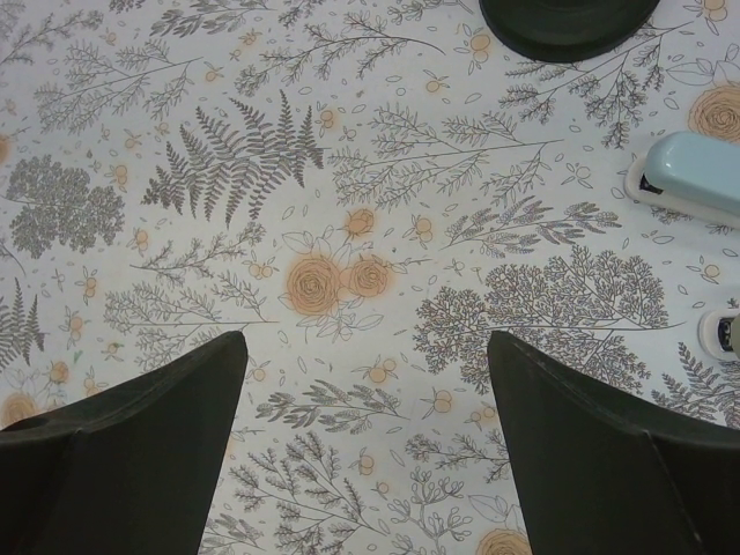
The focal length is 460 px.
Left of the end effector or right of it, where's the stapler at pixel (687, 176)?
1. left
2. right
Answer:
2.
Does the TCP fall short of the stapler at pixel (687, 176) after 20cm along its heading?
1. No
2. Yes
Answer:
1.
